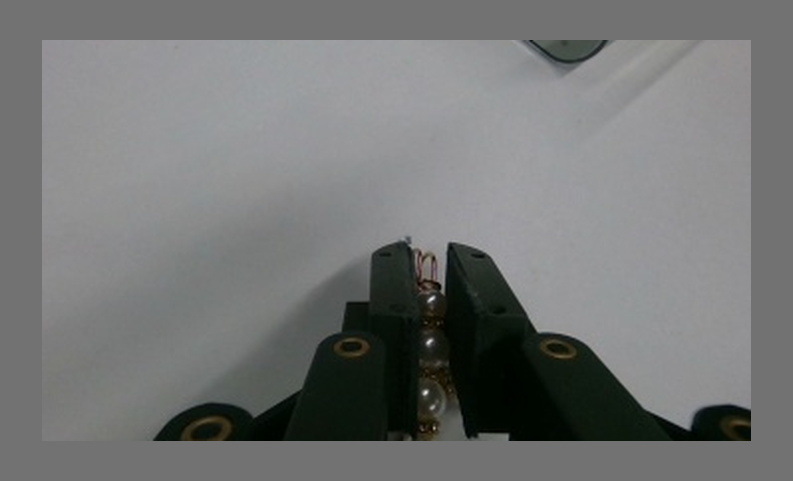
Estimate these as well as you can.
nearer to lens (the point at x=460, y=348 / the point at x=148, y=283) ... point at x=460, y=348
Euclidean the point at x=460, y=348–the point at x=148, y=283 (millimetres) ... 81
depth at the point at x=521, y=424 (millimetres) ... 71
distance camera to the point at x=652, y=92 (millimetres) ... 177
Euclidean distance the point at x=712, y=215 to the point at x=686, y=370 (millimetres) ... 61
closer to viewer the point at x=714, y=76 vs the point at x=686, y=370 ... point at x=686, y=370
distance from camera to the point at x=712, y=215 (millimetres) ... 153
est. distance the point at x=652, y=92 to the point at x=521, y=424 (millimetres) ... 162
